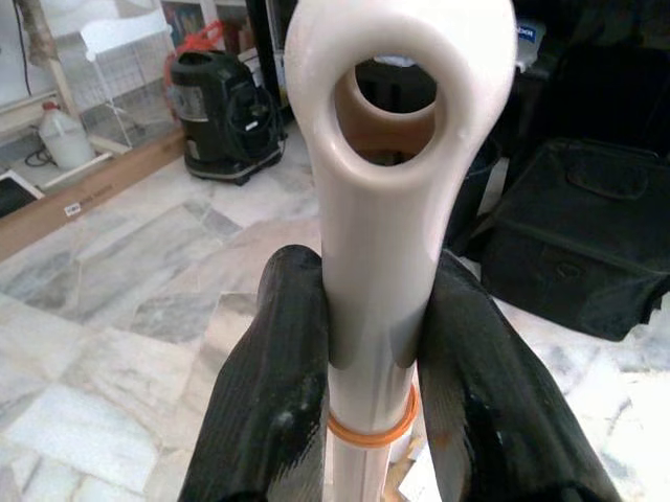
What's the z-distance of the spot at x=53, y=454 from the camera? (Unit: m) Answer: 0.832 meters.
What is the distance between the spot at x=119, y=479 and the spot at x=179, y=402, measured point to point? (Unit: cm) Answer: 16.6 centimeters.
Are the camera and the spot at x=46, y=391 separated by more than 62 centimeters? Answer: Yes.
